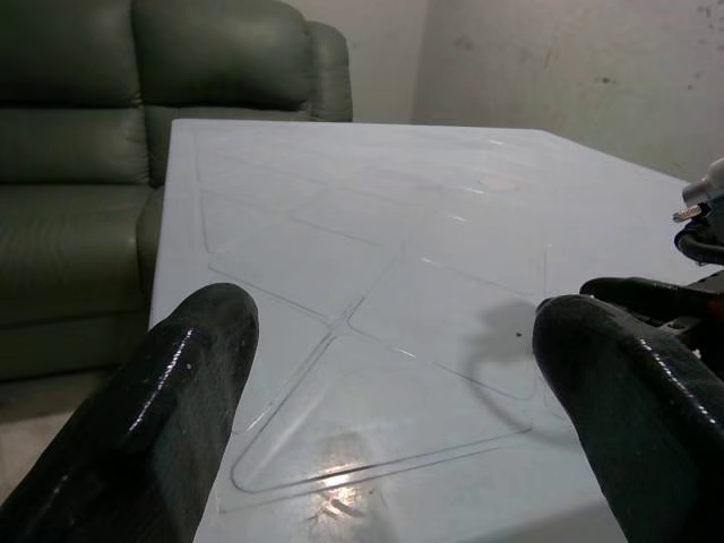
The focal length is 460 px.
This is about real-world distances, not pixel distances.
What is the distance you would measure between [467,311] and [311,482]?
0.515 ft

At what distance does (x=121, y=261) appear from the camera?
956mm

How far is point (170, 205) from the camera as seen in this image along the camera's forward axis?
407mm

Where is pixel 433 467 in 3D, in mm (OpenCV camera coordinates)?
(26, 78, 183)

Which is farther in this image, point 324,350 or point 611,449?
point 324,350

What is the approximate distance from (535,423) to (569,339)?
0.14 metres

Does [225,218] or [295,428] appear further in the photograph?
[225,218]

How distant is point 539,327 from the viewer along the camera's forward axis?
10.1 centimetres

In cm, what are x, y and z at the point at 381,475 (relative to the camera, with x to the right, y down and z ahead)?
(0.5, 7.8, 17.7)

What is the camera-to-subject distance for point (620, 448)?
0.240 feet

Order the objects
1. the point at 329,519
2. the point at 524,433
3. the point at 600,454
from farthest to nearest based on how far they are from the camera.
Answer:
the point at 524,433 > the point at 329,519 > the point at 600,454

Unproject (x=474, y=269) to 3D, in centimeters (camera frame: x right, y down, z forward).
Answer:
(8.1, -0.1, 35.0)

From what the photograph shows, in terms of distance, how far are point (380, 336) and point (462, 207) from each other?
0.26 meters

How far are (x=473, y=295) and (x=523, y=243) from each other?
0.408 ft

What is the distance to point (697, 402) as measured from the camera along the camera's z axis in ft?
0.20

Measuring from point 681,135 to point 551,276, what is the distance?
0.81m

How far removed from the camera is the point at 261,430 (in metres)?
0.19

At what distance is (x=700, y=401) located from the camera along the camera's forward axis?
62mm

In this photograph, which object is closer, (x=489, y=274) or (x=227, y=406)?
(x=227, y=406)

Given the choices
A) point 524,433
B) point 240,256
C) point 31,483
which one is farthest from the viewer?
point 240,256

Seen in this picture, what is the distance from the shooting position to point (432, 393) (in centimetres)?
22.2

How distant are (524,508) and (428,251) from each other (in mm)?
227

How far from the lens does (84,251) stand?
936 mm
